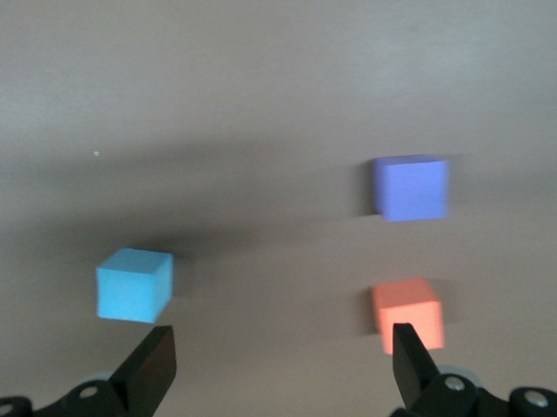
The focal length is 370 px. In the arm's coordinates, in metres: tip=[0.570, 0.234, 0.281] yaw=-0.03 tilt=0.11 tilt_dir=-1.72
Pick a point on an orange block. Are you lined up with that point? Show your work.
Orange block: pixel (410, 313)
Going straight down, the gripper lands at: (300, 192)
Error right in the image: about 0.123 m
Error up in the image: about -0.128 m
Image right, in the arm's axes = (cos(yaw), sin(yaw)) = (cos(-0.03), sin(-0.03)) = (1.000, -0.030)
Image up, in the arm's axes = (-sin(yaw), cos(yaw)) = (0.030, 1.000)
Move = error right * image right + error up * image up = 0.123 * (1.000, -0.030) + (-0.128) * (0.030, 1.000) = (0.119, -0.132) m
Goal = tip + move = (0.570, 0.234) + (0.119, -0.132) = (0.689, 0.102) m
Distance to move = sqrt(0.119^2 + (-0.132)^2) = 0.178 m
Lined up (within 0.02 m)? 0.178 >= 0.02, so no
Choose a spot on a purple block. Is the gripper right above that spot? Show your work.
Purple block: pixel (412, 187)
Going straight down, the gripper lands at: (300, 192)
Error right in the image: about 0.115 m
Error up in the image: about 0.016 m
Image right, in the arm's axes = (cos(yaw), sin(yaw)) = (cos(-0.03), sin(-0.03)) = (1.000, -0.030)
Image up, in the arm's axes = (-sin(yaw), cos(yaw)) = (0.030, 1.000)
Move = error right * image right + error up * image up = 0.115 * (1.000, -0.030) + 0.016 * (0.030, 1.000) = (0.115, 0.013) m
Goal = tip + move = (0.570, 0.234) + (0.115, 0.013) = (0.685, 0.247) m
Distance to move = sqrt(0.115^2 + 0.013^2) = 0.116 m
Lined up (within 0.02 m)? 0.116 >= 0.02, so no
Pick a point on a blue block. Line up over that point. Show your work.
Blue block: pixel (136, 285)
Going straight down, the gripper lands at: (300, 192)
Error right in the image: about -0.179 m
Error up in the image: about -0.091 m
Image right, in the arm's axes = (cos(yaw), sin(yaw)) = (cos(-0.03), sin(-0.03)) = (1.000, -0.030)
Image up, in the arm's axes = (-sin(yaw), cos(yaw)) = (0.030, 1.000)
Move = error right * image right + error up * image up = -0.179 * (1.000, -0.030) + (-0.091) * (0.030, 1.000) = (-0.182, -0.086) m
Goal = tip + move = (0.570, 0.234) + (-0.182, -0.086) = (0.388, 0.148) m
Distance to move = sqrt((-0.182)^2 + (-0.086)^2) = 0.201 m
Lined up before moving (within 0.02 m)? 0.201 >= 0.02, so no
